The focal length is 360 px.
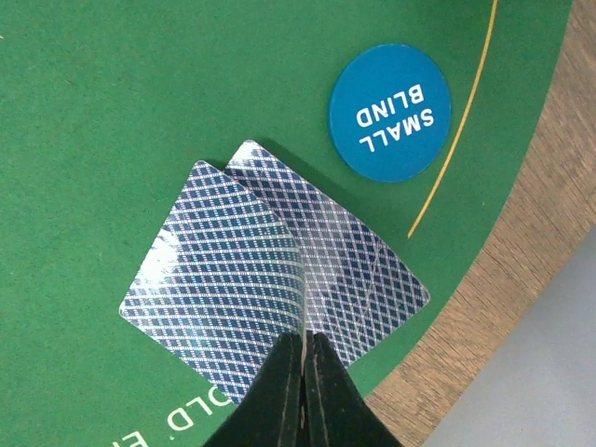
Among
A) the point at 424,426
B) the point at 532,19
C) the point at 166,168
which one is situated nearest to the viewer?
the point at 166,168

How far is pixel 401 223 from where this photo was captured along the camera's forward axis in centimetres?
14.8

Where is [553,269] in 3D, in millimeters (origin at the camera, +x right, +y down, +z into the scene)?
(128, 23, 178)

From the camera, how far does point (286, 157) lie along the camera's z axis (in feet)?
0.425

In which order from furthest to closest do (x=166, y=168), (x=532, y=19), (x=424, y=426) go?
(x=424, y=426), (x=532, y=19), (x=166, y=168)

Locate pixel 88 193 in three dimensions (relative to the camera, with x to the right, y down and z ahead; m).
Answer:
(-0.067, -0.010, 0.116)

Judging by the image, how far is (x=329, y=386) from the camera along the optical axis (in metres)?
0.067

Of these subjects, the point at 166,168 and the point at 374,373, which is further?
the point at 374,373

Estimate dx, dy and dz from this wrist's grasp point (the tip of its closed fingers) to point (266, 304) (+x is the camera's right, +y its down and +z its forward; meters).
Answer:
(-0.011, -0.007, 0.027)

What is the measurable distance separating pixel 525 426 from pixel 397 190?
0.165 m

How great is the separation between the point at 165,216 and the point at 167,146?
0.023 m

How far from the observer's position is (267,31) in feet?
0.388

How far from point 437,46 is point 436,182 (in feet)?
0.169

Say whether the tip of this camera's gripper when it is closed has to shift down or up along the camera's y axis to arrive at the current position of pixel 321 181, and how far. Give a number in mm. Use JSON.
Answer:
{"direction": "up", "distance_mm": 50}

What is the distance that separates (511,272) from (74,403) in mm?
192

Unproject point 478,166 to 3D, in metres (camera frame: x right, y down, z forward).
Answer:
(0.076, -0.024, 0.151)

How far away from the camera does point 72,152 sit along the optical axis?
112mm

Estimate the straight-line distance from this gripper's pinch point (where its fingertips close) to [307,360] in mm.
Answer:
12

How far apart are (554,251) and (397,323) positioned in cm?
9.5

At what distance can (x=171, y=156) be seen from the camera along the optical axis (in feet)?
0.393

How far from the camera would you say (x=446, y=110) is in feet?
0.449

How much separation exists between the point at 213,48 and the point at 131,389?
0.125 metres

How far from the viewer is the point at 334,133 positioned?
12.8 cm

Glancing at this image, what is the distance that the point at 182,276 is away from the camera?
12.5 cm

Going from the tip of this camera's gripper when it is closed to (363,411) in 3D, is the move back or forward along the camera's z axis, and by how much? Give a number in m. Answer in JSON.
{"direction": "back", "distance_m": 0.037}

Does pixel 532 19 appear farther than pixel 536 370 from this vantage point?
No

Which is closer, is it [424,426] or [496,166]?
[496,166]
